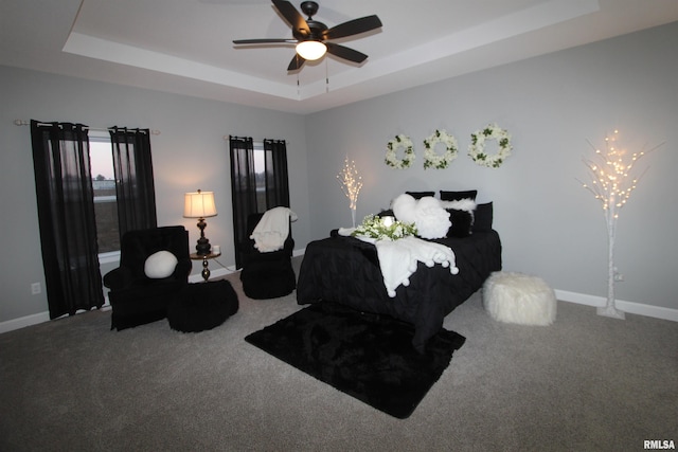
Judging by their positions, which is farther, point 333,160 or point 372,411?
point 333,160

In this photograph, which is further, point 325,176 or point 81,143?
point 325,176

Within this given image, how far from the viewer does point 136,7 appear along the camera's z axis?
9.00 feet

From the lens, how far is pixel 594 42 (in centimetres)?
334

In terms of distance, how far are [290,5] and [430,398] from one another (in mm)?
2756

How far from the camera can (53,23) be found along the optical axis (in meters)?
2.57

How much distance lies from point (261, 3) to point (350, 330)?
9.87ft

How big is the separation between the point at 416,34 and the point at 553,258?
3.01 meters

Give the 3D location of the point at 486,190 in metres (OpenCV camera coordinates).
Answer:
(1.94, -0.47, 4.23)

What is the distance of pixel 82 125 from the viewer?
376 centimetres

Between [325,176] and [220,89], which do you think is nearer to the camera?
[220,89]

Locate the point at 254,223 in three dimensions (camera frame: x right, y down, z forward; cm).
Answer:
(-125, -3, 480)

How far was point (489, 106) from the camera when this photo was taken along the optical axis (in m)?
4.10

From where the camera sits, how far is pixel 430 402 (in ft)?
6.94

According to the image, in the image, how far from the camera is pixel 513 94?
391 cm

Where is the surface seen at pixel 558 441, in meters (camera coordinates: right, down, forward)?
(1.21, 1.19, 1.78)

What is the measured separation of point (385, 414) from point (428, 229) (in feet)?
6.88

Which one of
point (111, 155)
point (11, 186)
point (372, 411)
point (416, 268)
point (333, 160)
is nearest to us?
point (372, 411)

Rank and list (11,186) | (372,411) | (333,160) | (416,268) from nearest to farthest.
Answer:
1. (372,411)
2. (416,268)
3. (11,186)
4. (333,160)

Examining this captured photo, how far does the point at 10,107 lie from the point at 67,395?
308 cm

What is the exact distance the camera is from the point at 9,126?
11.1 ft

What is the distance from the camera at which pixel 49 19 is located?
250cm

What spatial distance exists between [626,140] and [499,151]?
119 cm
